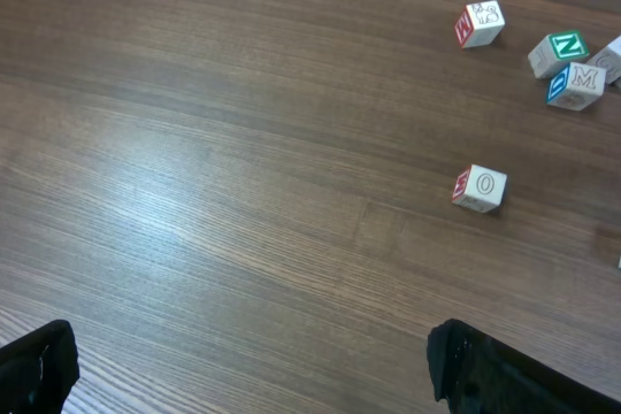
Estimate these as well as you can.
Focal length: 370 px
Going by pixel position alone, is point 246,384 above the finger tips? No.
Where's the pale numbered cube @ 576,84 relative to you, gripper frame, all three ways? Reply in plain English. That's 0.294 m right, 0.025 m up and 0.287 m forward.
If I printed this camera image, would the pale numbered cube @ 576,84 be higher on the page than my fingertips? Yes.
